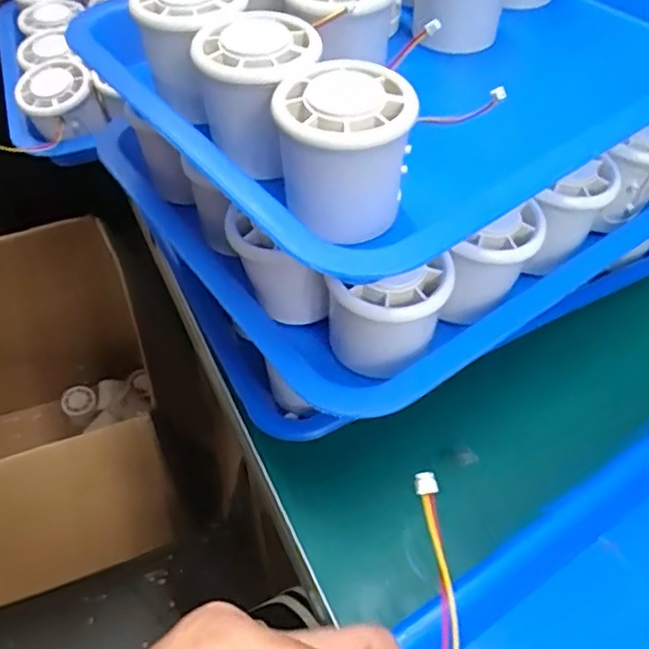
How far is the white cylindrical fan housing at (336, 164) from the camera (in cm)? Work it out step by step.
Opposite edges: (344, 60), (344, 245)
Actual span ~ 7.9 cm
Span in the image = 245 - 60 = 185 px
Focal length ~ 630 px
Distance from the camera = focal length * actual span / span in the image = 630 * 7.9 / 185 = 26.9 cm
